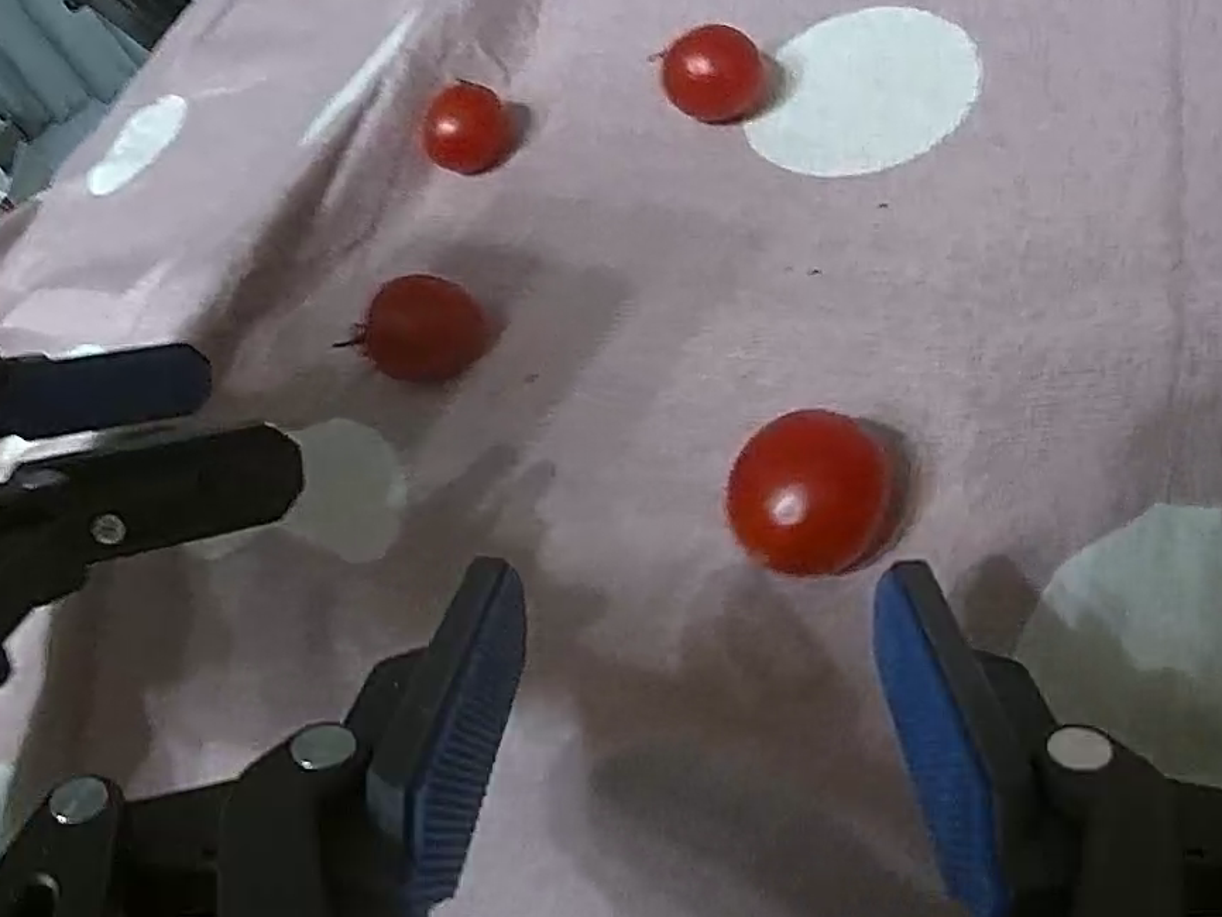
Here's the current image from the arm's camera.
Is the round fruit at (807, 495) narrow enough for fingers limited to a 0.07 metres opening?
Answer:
yes
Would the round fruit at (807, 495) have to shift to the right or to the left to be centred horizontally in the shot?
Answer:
left
